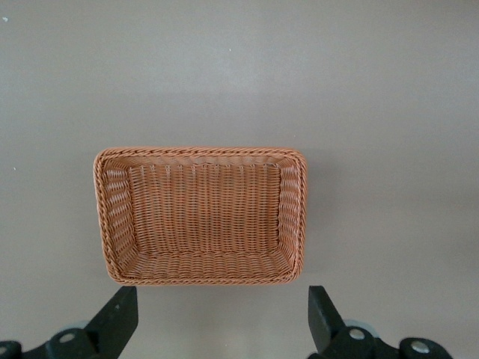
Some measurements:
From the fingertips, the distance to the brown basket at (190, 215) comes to 38.7 cm.
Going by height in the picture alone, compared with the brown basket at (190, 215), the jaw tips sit lower.
